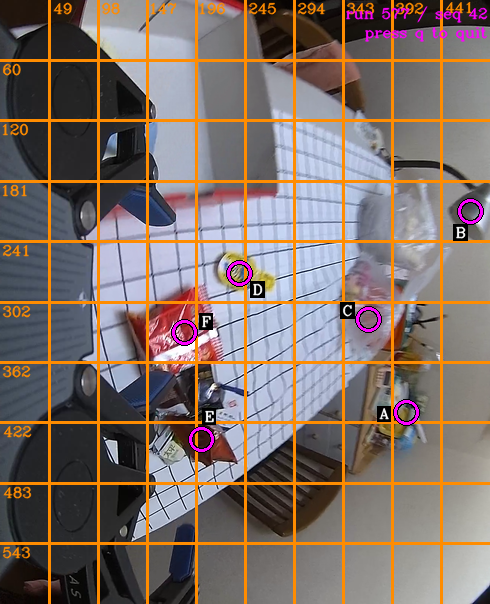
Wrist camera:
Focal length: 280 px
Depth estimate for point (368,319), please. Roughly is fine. 61cm
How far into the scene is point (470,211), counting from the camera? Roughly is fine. 52cm
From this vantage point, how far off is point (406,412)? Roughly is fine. 94cm
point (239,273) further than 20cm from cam yep
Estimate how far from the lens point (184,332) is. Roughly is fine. 31cm
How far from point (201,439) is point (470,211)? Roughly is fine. 79cm
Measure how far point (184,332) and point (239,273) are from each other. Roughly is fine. 13cm
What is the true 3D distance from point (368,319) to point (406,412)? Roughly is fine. 66cm
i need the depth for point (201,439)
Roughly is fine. 32cm
